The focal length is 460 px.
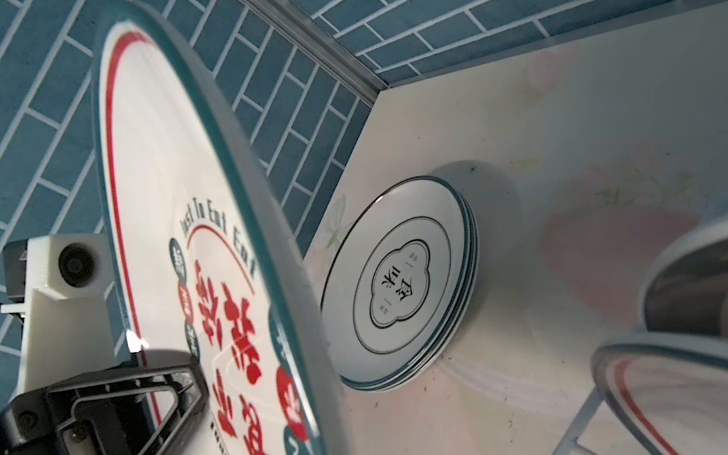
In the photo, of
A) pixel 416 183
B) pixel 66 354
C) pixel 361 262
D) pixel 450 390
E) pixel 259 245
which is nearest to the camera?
pixel 259 245

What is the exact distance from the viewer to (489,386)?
34.2cm

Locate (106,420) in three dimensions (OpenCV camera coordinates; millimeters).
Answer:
(-112, 79, 193)

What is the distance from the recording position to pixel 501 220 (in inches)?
16.11

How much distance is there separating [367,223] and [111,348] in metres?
0.316

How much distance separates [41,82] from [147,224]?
0.502m

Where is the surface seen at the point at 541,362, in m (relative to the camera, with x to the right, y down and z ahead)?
(0.124, 0.090, 0.319)

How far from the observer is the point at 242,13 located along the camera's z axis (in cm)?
66.5

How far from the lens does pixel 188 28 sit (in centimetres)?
62.9

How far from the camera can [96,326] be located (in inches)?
8.92

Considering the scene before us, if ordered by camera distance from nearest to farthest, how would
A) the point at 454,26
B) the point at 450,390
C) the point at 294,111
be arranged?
the point at 450,390 → the point at 454,26 → the point at 294,111

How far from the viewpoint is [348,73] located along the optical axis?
0.733 m

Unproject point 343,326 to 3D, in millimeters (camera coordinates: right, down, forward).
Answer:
(-21, 99, 476)

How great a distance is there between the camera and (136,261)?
0.624 ft

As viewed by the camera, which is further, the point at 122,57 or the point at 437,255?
the point at 437,255

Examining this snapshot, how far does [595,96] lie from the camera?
0.385 m

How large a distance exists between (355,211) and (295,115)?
0.195 meters

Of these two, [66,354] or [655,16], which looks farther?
[655,16]

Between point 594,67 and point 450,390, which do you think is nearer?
point 450,390

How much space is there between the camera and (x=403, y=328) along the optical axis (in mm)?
417

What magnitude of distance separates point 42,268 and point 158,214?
8.8 cm

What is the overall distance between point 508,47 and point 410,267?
0.901ft

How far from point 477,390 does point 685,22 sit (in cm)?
29.8
